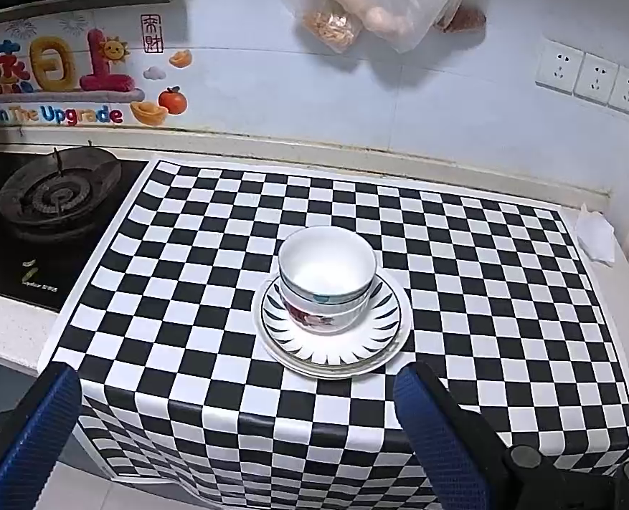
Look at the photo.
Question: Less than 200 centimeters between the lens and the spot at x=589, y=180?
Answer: yes

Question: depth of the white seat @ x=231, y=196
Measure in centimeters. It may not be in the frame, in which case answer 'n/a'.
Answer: n/a

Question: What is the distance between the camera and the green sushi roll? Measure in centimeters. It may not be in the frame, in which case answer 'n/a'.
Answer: n/a

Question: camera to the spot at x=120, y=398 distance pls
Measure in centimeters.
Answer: 47

